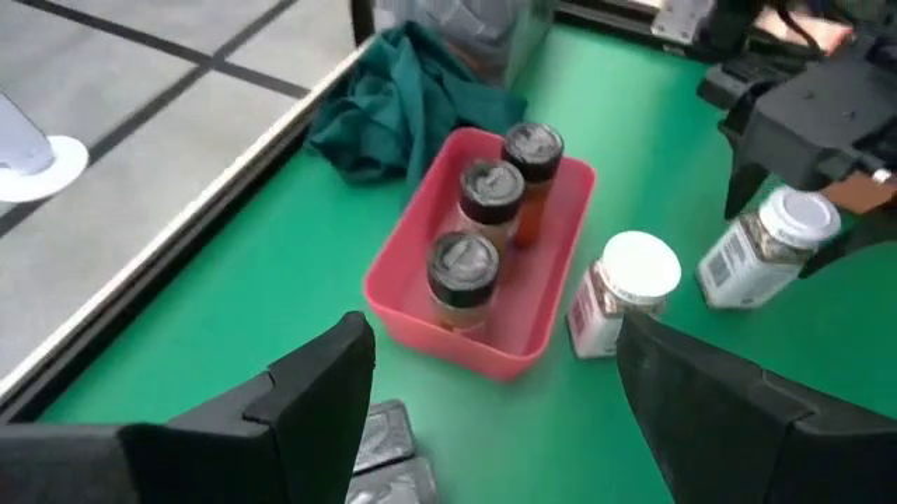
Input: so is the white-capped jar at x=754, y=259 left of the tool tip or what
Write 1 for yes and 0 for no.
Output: 0
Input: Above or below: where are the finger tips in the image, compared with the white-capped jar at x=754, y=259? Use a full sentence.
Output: In the image, the finger tips are below the white-capped jar at x=754, y=259.
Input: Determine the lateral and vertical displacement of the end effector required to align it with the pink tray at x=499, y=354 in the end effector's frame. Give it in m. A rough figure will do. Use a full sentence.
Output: Aligning the claw with the pink tray at x=499, y=354 in gripper coordinates takes 0.02m right and 0.10m down.
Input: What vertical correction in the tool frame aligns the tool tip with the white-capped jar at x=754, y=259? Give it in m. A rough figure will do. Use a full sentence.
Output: For the arm to point straight at the white-capped jar at x=754, y=259, its up/down shift in the gripper's own frame is 0.06m down.
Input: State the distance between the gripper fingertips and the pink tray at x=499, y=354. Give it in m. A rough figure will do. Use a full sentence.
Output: The pink tray at x=499, y=354 lies roughly 0.18m from the fingertips.
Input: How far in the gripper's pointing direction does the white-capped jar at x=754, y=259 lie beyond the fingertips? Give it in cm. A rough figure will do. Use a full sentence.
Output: The along-axis distance from the fingertips to the white-capped jar at x=754, y=259 works out to 20cm.
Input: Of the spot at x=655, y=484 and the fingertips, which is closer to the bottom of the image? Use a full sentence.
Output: The spot at x=655, y=484 is closer to the bottom edge than the fingertips.
